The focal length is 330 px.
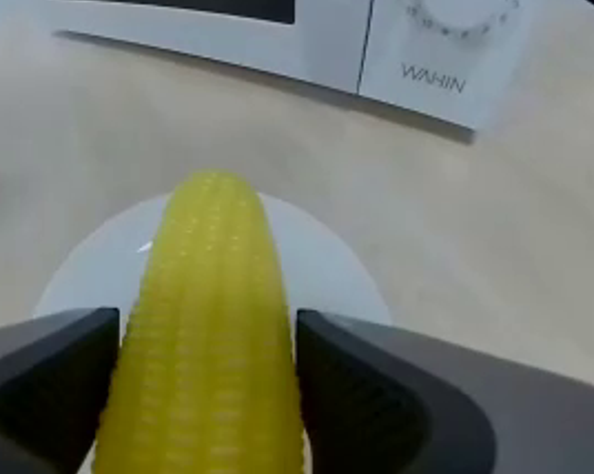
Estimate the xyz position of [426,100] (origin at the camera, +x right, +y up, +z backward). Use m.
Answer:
(0.078, 0.075, -0.185)

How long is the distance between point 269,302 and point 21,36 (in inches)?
17.94

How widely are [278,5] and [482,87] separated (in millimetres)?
125

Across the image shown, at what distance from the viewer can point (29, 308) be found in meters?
0.143

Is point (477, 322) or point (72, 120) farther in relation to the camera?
point (72, 120)

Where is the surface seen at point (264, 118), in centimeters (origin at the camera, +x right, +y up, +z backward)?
(-1.9, 7.8, -21.2)

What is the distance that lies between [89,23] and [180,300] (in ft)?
1.000

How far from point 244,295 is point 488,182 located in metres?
0.169

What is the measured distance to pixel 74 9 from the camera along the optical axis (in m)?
0.222

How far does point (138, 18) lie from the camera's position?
212mm

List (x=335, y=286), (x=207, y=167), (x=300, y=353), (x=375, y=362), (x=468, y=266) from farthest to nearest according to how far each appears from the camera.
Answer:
(x=207, y=167)
(x=468, y=266)
(x=335, y=286)
(x=300, y=353)
(x=375, y=362)

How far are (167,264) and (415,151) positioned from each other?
16.5 cm

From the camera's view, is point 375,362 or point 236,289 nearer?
point 375,362

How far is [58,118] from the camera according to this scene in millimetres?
208

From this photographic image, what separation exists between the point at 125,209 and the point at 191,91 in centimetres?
10.8

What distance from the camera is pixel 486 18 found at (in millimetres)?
126

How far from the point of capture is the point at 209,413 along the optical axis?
0.244ft

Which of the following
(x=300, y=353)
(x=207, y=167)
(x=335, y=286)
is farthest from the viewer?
(x=207, y=167)

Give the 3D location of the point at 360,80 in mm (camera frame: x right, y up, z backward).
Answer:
(42, 93, -192)

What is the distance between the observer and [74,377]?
6.7 cm

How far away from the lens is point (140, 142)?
0.653 ft

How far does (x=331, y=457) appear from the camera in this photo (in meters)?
0.087

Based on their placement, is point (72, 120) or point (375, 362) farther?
point (72, 120)
